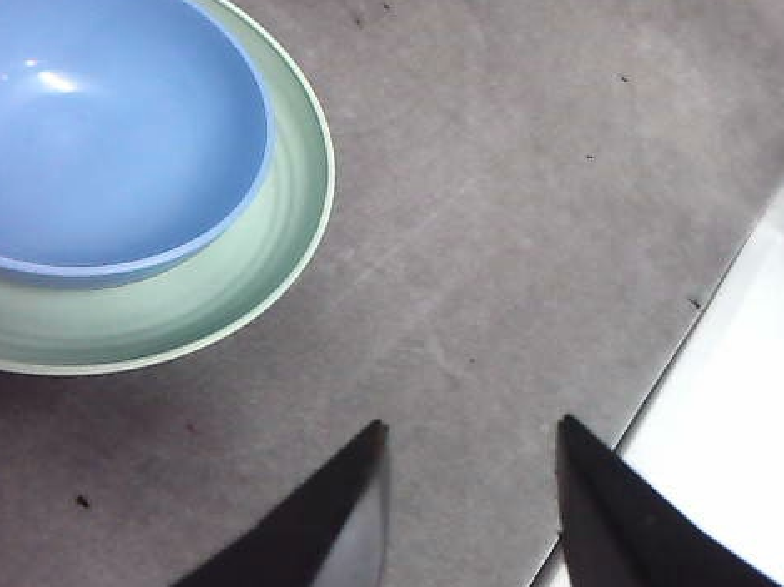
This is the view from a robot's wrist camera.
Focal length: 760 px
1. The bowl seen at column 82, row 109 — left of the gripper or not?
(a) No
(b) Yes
b
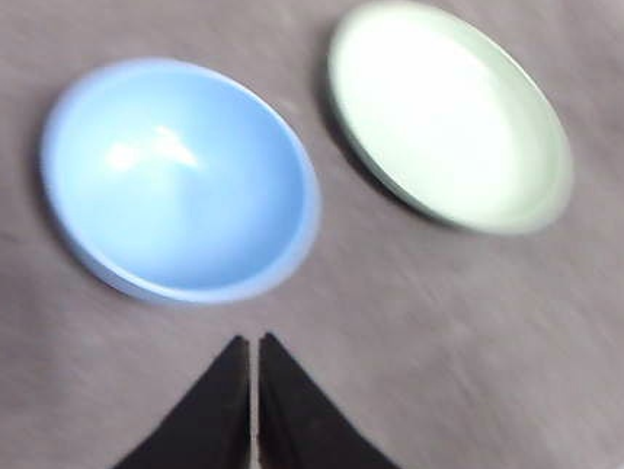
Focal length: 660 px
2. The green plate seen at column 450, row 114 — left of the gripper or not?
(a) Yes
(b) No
b
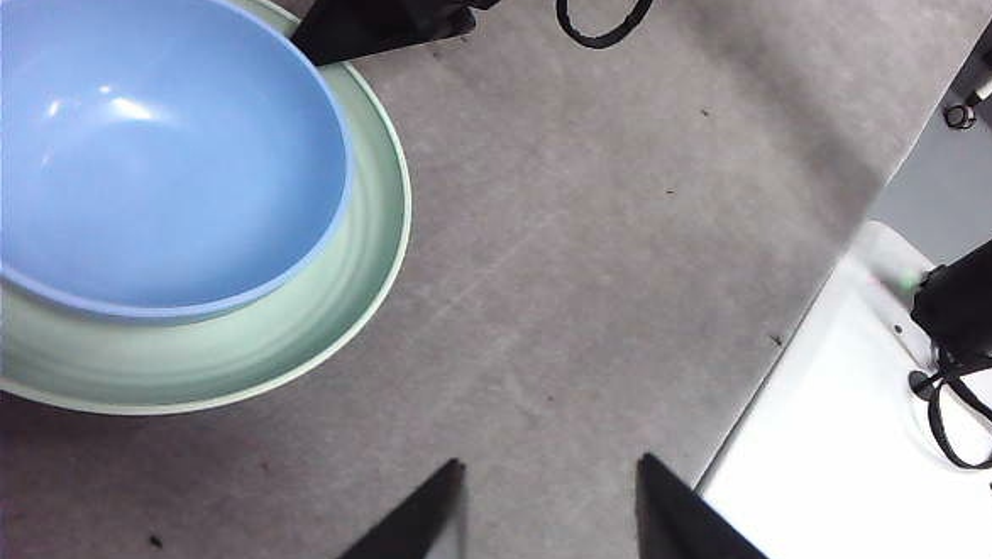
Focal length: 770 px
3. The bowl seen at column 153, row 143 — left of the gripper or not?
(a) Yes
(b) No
a
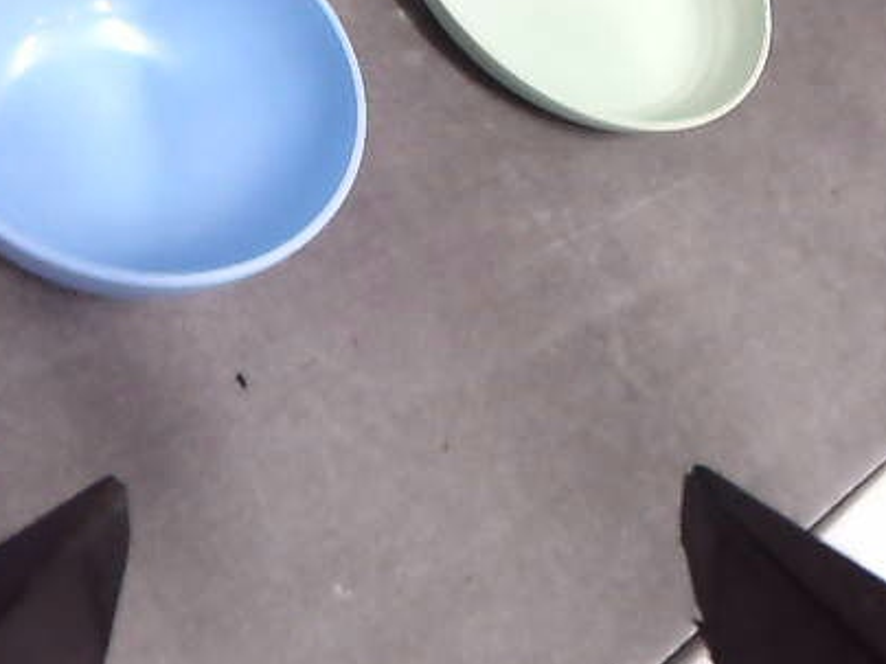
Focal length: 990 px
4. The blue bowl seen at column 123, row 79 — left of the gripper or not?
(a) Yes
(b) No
a
